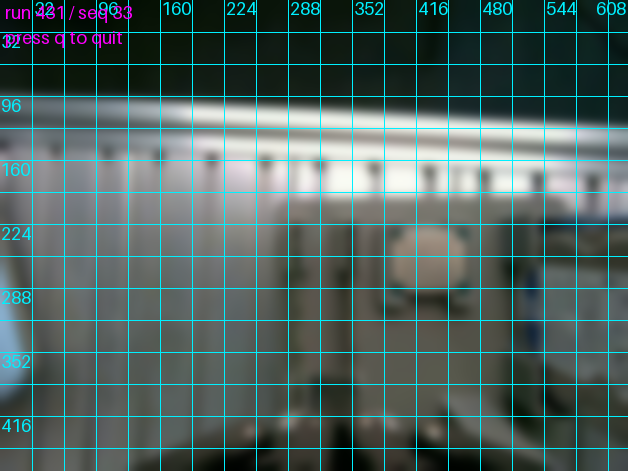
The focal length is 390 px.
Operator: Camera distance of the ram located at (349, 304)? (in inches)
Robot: Roughly 10.2 in
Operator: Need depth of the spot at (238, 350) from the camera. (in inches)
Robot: Roughly 10.9 in
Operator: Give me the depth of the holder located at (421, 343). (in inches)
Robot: Roughly 10.7 in
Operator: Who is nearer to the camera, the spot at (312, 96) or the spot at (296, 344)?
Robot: The spot at (296, 344)
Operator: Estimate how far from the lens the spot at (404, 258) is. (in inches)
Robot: Roughly 10.2 in
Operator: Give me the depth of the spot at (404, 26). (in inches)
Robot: Roughly 45.5 in
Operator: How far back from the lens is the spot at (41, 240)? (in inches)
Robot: Roughly 11.2 in
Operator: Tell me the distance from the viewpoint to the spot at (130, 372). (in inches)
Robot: Roughly 11.1 in
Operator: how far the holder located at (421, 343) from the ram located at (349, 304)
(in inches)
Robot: Roughly 2.4 in
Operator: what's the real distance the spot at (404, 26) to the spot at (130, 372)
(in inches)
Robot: Roughly 47.9 in
